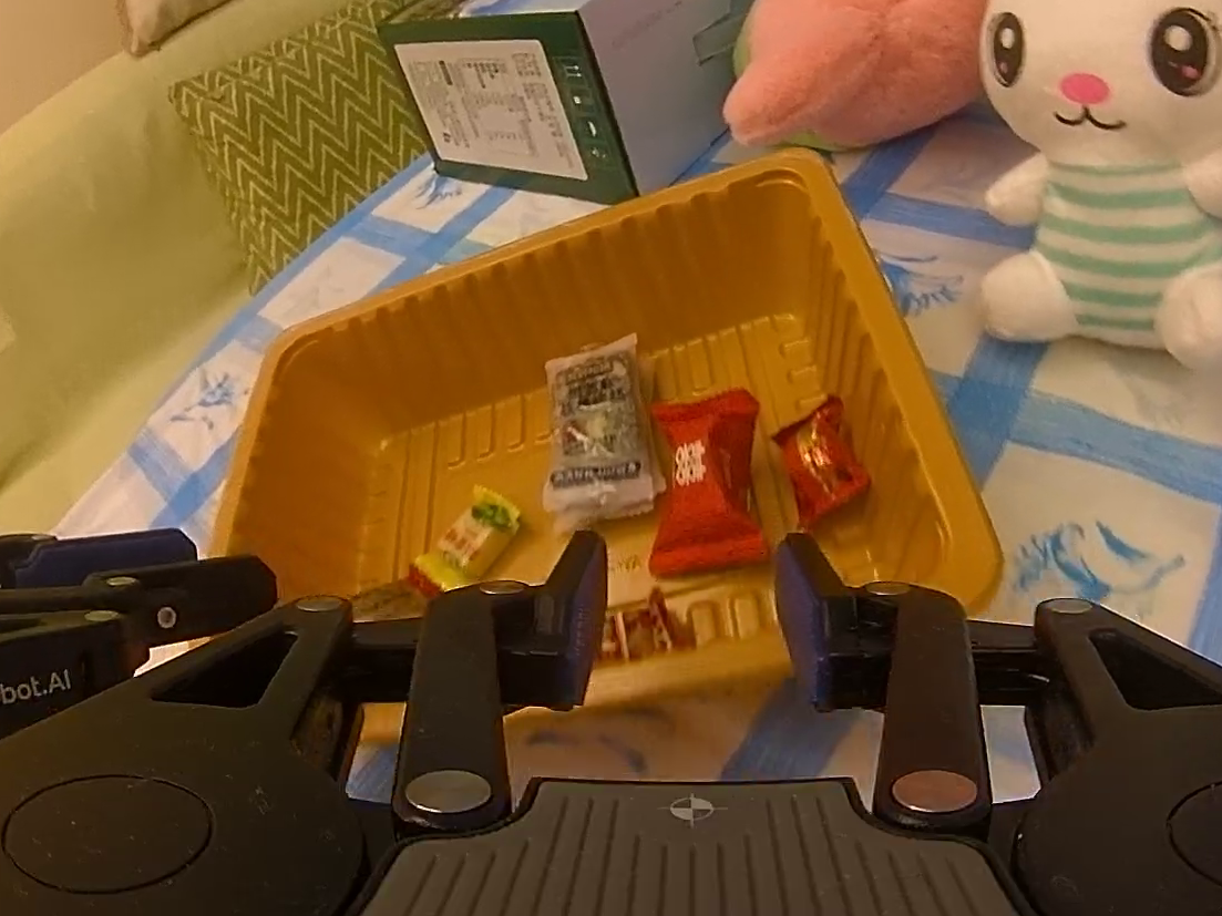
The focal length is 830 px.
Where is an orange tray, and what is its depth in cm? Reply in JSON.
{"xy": [388, 405], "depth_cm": 38.4}
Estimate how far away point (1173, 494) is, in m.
0.258
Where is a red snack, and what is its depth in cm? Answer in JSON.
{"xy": [707, 529], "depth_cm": 28.2}
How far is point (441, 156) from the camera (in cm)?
56.9
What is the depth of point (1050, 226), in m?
0.299
